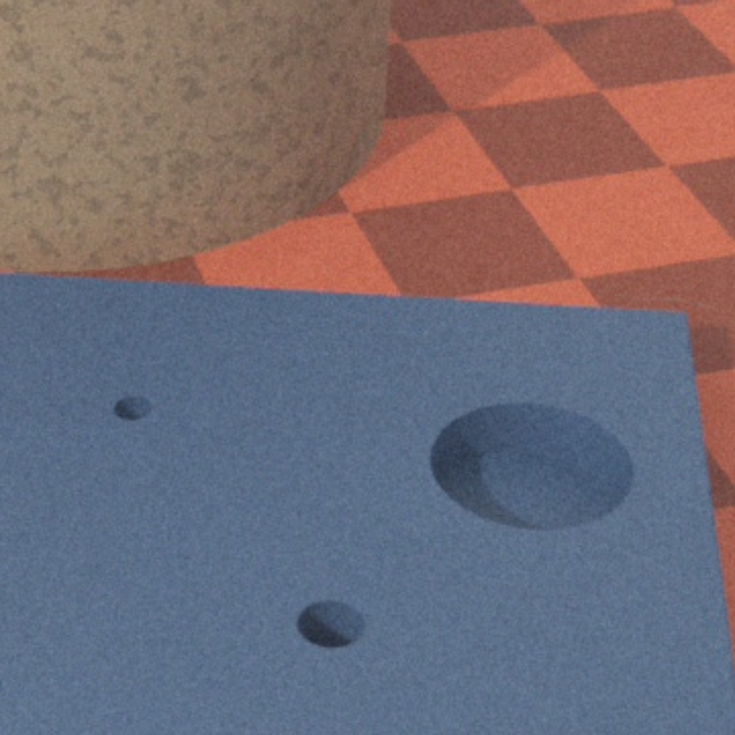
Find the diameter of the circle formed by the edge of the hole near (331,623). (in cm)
About 0.9 cm.
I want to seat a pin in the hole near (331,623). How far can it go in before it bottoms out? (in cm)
About 0.7 cm.
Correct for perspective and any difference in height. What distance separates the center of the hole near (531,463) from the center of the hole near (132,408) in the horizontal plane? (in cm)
About 5.8 cm.
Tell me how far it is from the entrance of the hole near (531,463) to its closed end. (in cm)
About 0.9 cm.
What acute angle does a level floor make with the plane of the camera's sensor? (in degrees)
About 54°.
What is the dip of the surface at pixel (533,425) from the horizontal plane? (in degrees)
About 90°.
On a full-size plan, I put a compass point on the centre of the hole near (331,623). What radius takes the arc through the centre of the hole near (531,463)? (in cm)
About 4.4 cm.
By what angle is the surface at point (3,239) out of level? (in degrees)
About 89°.
